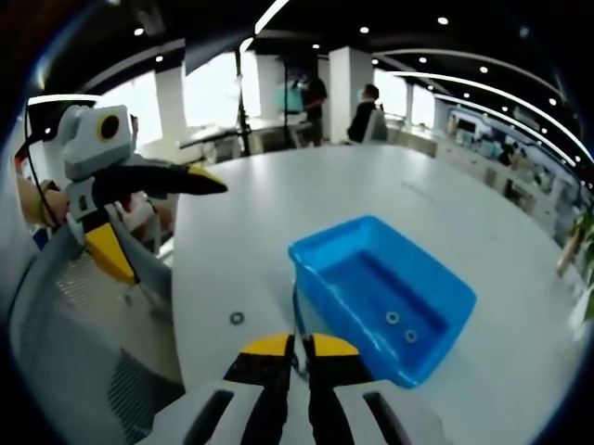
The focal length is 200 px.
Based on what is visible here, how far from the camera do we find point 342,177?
501 millimetres

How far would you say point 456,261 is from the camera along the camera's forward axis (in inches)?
9.46

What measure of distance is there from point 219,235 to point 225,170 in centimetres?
37.4

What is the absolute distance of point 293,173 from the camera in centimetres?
52.6

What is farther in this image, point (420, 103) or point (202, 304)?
point (420, 103)

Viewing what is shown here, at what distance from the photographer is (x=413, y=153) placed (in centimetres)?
86.5

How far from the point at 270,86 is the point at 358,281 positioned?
4.420 m

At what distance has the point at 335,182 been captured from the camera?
1.560 feet

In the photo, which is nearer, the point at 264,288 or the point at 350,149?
the point at 264,288

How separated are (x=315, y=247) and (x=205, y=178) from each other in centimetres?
13.7

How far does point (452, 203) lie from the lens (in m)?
0.405

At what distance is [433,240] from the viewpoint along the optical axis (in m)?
0.285

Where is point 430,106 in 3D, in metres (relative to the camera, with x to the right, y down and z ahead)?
(3.929, -3.919, 3.949)

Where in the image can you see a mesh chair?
[65, 306]

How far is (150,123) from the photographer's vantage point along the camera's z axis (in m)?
2.623

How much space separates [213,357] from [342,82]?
13.014 feet

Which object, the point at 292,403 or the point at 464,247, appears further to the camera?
the point at 464,247

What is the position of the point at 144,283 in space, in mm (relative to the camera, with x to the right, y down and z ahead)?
(-205, 62, 197)
